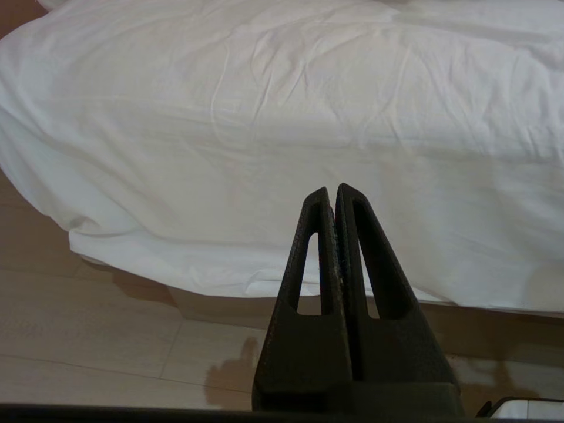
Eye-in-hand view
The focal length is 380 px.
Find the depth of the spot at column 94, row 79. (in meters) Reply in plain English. Its depth is about 0.442 meters.
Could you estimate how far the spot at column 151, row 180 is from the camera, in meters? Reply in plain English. Looks like 0.468 meters.
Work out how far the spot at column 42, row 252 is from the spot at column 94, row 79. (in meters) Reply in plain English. ~0.708 meters
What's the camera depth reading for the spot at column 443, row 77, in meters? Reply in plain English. Its depth is about 0.377 meters.
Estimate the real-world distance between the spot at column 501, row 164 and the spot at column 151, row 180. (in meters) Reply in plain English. 0.384 meters or so.
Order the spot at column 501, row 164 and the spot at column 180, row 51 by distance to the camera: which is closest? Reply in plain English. It looks like the spot at column 501, row 164 is nearer.
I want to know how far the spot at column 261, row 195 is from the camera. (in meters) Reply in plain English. Maybe 0.450 meters.
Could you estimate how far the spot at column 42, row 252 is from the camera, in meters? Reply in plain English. I'd say 0.979 meters.
